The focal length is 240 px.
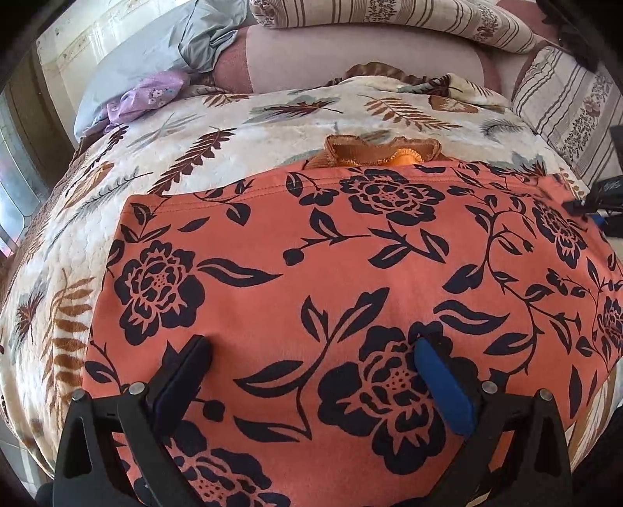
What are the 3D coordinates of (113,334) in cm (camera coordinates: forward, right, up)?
(10.3, -11.8, -4.0)

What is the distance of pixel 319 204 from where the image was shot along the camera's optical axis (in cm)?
15.4

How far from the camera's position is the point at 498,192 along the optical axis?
153 mm

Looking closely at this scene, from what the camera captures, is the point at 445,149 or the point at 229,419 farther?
the point at 445,149

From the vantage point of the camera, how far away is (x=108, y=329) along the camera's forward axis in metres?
0.105

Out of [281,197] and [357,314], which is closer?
[357,314]

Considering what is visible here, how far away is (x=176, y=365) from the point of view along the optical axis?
0.077 m

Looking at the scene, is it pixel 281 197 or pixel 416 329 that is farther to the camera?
pixel 281 197

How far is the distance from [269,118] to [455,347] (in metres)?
0.351

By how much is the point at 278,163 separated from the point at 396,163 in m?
0.113

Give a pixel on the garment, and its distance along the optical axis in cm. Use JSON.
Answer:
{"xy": [312, 253], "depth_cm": 12.7}

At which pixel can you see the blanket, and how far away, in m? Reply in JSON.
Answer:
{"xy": [240, 136], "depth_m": 0.266}

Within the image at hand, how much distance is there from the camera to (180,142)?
0.278 metres

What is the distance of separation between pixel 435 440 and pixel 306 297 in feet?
0.285

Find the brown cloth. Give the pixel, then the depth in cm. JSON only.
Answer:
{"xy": [382, 151], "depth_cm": 20.0}

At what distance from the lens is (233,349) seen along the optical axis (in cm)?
9.8

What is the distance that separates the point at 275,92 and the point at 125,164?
12.67 inches

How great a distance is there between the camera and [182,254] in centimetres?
13.8

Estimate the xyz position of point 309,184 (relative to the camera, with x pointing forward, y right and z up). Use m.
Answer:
(0.170, -0.001, 0.061)

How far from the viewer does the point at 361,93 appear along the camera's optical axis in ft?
1.149
